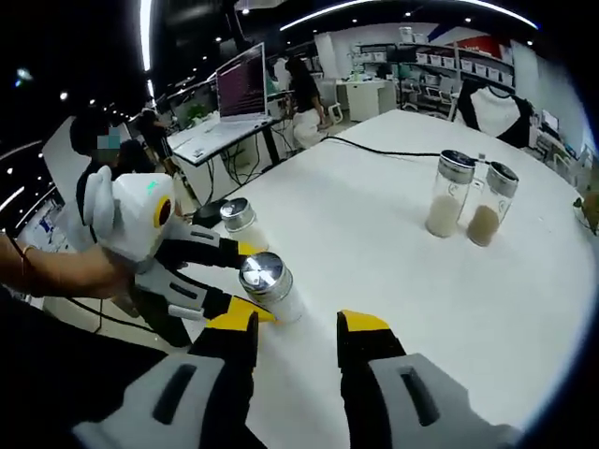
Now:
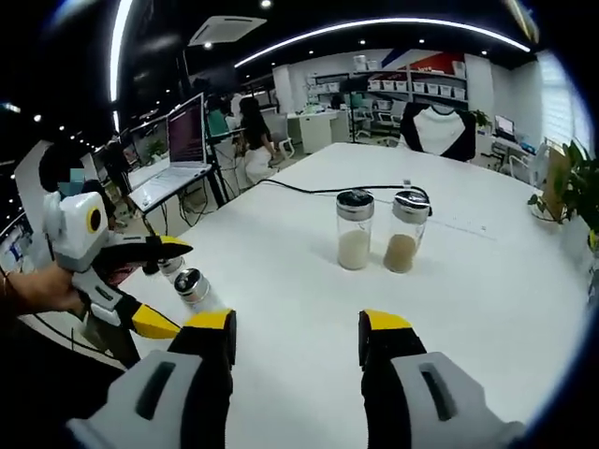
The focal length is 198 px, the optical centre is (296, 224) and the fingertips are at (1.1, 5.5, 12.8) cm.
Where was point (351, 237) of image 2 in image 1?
[443, 201]
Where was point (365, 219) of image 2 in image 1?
[466, 182]
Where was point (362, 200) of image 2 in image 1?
[465, 162]
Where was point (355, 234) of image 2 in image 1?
[446, 199]
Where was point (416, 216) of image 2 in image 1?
[508, 187]
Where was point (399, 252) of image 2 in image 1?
[483, 224]
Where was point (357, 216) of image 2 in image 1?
[459, 178]
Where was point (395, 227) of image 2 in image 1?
[483, 197]
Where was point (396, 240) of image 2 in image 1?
[481, 212]
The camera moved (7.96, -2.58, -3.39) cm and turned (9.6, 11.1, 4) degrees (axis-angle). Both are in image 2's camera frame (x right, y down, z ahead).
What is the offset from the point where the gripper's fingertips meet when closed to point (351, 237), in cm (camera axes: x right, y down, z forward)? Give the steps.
Match in image 1: (443, 201)
Lens distortion: too large to triangulate
Estimated depth ≈ 27.6 cm
Right of the camera ≈ 7.9 cm
Down from the camera ≈ 1.9 cm
Offset = (right, down, depth) - fingertips = (7.9, 1.9, 27.6) - (1.1, 5.5, 12.8) = (6.8, -3.6, 14.8) cm
Would the fingertips close on that exact spot? no
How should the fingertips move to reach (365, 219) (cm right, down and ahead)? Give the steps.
Match in image 1: (466, 182)
Lens distortion: too large to triangulate
Estimated depth ≈ 25.2 cm
Right of the camera ≈ 9.2 cm
Down from the camera ≈ -0.6 cm
Offset = (right, down, depth) - fingertips = (9.2, -0.6, 25.2) - (1.1, 5.5, 12.8) = (8.1, -6.1, 12.4) cm
Would the fingertips close on that exact spot? no
